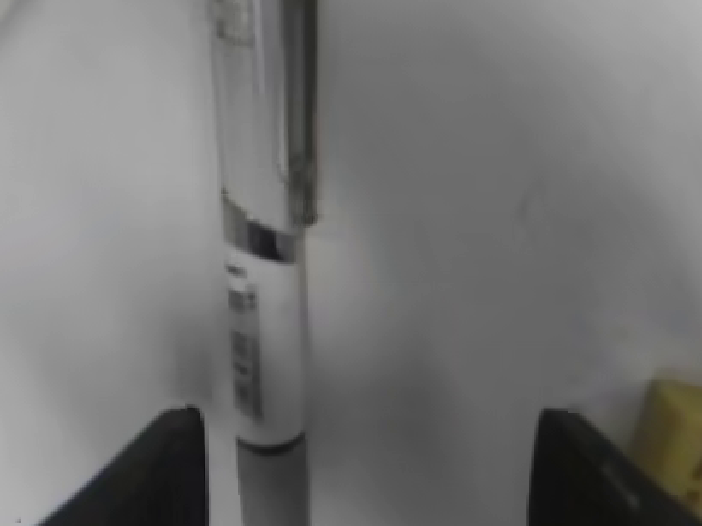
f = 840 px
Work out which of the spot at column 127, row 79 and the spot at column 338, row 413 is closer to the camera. Going with the spot at column 127, row 79.
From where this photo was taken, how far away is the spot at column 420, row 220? It's roughly 13.9 centimetres from the lens.
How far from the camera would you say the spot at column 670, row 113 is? Close to 13.4 centimetres.
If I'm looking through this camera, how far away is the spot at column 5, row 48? 12.8 centimetres from the camera.
